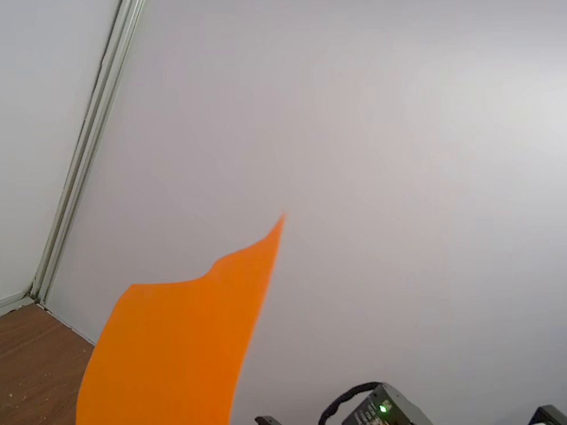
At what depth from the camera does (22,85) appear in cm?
54.5

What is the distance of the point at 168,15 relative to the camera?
0.71m

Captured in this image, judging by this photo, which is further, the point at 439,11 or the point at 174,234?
the point at 174,234

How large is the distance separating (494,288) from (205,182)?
1.659 ft

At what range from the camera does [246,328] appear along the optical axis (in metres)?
0.10

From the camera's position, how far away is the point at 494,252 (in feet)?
2.27

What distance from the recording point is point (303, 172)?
70.5 centimetres

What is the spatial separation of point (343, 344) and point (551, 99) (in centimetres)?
46.0

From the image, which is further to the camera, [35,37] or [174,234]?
[174,234]

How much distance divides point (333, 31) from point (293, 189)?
24.1 centimetres

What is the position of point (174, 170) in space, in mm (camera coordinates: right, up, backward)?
(-211, 74, -728)

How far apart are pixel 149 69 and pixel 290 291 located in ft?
1.54

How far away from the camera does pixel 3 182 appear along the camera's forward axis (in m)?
0.57

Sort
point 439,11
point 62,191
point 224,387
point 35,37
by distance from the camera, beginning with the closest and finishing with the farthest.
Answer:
point 224,387, point 35,37, point 439,11, point 62,191

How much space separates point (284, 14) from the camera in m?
0.69

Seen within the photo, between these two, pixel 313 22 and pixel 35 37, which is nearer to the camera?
pixel 35 37

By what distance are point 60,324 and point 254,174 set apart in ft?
1.63

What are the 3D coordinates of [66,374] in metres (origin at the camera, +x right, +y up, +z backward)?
(-0.398, -0.278, -0.624)

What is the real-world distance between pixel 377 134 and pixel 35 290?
0.74 metres

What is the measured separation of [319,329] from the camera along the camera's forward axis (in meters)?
0.73

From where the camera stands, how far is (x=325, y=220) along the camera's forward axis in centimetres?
70.9

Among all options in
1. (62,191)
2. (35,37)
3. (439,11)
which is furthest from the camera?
(62,191)

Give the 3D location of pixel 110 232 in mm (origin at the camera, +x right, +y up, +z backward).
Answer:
(-360, -40, -752)
